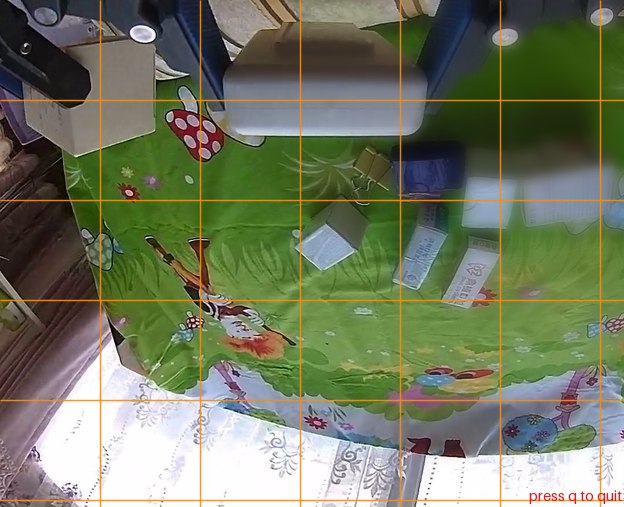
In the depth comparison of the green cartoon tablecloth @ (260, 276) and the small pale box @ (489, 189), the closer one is the small pale box.
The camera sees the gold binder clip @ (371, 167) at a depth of 25.3 cm.
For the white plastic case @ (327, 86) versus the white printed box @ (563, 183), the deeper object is the white printed box.
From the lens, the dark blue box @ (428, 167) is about 22.4 cm away.
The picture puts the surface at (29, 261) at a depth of 131.1 cm.
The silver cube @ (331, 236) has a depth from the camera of 27.4 cm.
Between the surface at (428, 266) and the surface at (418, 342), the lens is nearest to the surface at (428, 266).
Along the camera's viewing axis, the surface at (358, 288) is 37.1 cm out.
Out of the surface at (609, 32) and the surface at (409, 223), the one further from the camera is the surface at (409, 223).
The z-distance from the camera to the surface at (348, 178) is 28.0 cm.
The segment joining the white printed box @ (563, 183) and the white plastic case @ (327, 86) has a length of 17.8 cm.
